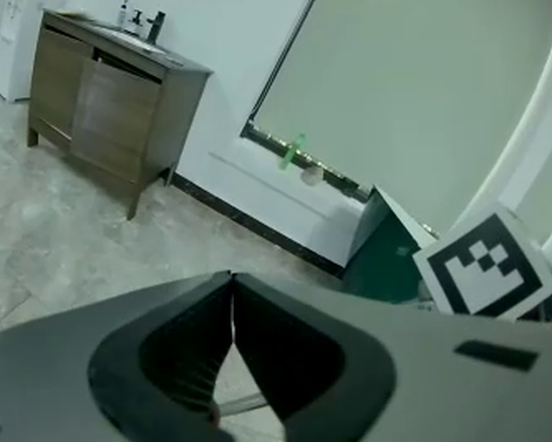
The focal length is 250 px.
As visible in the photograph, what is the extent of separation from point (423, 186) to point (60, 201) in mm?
2066

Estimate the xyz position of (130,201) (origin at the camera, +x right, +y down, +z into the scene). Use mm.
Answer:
(-688, -68, 1078)

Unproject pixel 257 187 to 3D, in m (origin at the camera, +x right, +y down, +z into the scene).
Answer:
(-0.106, -0.193, 1.491)

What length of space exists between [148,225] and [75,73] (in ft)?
2.719

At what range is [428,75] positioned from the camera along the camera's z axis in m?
1.215

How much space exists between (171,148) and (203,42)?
2.036ft

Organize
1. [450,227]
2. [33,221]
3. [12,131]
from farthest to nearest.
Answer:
[450,227] → [12,131] → [33,221]

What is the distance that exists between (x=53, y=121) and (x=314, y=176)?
147.7cm

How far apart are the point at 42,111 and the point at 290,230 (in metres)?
1.592

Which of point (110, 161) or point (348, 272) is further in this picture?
point (348, 272)

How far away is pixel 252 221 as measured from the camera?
1.605 metres

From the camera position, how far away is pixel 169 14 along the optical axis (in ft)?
3.256

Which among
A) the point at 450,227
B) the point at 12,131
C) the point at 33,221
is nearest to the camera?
the point at 33,221

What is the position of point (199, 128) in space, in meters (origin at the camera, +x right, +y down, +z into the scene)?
(-0.437, -0.529, 1.335)

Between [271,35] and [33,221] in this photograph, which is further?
[271,35]

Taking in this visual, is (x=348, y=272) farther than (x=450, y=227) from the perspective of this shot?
No

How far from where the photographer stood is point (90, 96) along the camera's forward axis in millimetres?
792

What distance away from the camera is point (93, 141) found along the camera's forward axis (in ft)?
2.976

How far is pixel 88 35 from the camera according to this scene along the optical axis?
0.668 metres

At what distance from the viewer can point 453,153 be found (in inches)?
56.33

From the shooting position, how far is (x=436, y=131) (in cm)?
137.5

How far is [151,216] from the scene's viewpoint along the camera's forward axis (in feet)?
4.111

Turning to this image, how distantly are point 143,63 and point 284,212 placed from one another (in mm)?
1121
